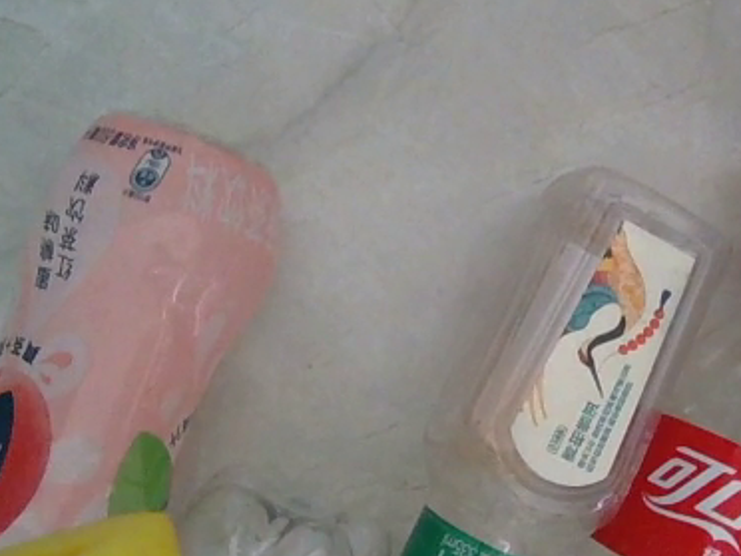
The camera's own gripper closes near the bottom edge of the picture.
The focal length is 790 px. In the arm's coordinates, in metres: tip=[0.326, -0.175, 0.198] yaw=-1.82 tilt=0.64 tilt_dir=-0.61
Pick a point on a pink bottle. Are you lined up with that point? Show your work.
Pink bottle: at (102, 313)
Spot straight below the gripper: (358, 434)
Gap right in the picture ~ -0.070 m
Gap up in the picture ~ 0.036 m
Picture right, in the arm's axes = (cos(yaw), sin(yaw)) = (cos(-1.82), sin(-1.82)) = (-0.247, -0.969)
Picture up, in the arm's axes = (-sin(yaw), cos(yaw)) = (0.969, -0.247)
Move = gap right * picture right + gap up * picture up = -0.070 * (-0.247, -0.969) + 0.036 * (0.969, -0.247) = (0.052, 0.059) m
Goal = tip + move = (0.326, -0.175) + (0.052, 0.059) = (0.378, -0.116) m
Length of the move = sqrt(0.052**2 + 0.059**2) = 0.079 m
Lined up (within 0.02 m)? 0.079 >= 0.02, so no
